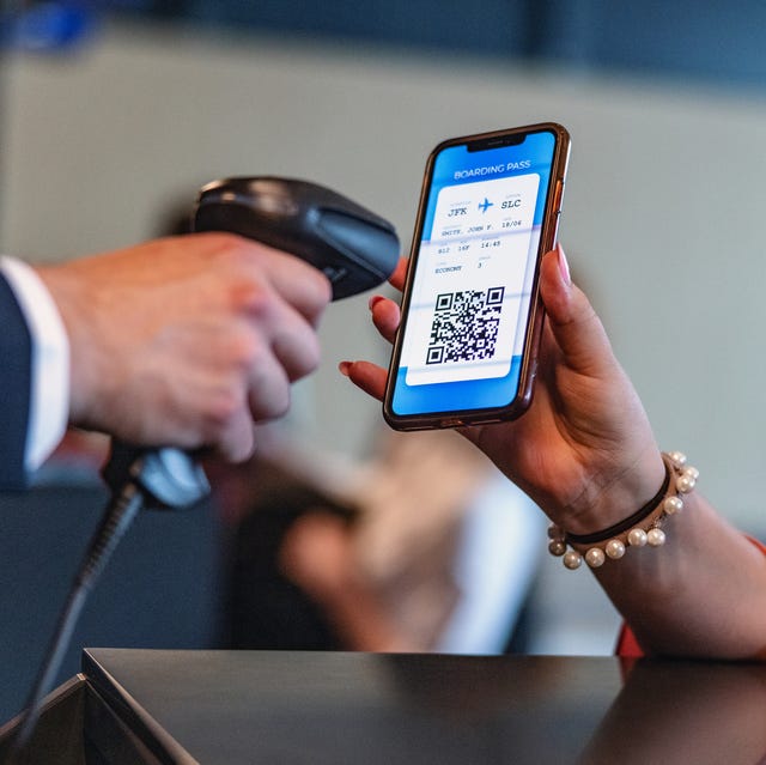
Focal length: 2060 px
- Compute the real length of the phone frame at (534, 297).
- 14.3 cm
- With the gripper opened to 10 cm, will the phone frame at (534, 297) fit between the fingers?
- Yes
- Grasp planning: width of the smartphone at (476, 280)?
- 6.2 cm
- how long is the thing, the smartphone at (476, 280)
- 14.2 cm
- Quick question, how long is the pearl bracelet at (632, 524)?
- 7.7 cm
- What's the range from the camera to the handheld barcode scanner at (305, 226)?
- 95.0 cm
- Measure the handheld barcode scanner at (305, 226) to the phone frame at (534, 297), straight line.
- 11.2 cm
